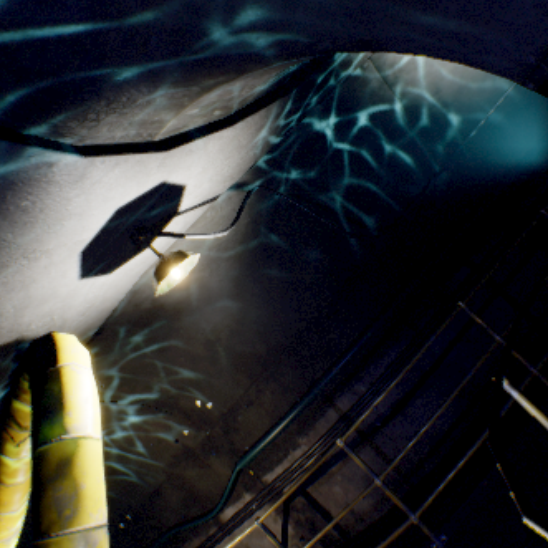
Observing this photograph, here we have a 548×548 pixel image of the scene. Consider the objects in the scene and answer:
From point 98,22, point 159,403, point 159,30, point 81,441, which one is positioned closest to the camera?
point 98,22

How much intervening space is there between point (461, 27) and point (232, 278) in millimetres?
4726

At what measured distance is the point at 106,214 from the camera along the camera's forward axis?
12.3 feet

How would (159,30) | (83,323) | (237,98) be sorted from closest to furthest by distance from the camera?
1. (159,30)
2. (237,98)
3. (83,323)

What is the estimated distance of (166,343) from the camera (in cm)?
667

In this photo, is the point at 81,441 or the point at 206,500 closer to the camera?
the point at 81,441

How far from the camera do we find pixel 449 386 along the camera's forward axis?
676cm

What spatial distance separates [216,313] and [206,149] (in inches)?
112

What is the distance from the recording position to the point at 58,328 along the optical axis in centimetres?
476

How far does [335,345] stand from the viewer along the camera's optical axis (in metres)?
6.85

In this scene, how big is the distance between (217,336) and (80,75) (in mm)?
4738

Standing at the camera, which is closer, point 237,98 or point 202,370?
point 237,98

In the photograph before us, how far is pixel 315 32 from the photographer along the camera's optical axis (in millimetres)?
2298

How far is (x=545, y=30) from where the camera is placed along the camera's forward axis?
1769 mm

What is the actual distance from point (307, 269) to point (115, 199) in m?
3.44

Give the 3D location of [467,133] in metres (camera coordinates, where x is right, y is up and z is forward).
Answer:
(2.65, 1.93, 6.97)

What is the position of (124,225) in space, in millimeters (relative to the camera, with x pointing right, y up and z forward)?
(-1153, 391, 4135)

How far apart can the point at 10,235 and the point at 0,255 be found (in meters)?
0.17

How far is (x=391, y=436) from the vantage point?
679 centimetres

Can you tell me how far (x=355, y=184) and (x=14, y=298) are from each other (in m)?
4.35

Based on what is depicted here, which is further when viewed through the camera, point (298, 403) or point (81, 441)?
point (298, 403)

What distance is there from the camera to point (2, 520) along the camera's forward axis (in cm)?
612

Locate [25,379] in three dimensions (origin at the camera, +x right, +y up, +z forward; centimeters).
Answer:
(-201, -83, 452)
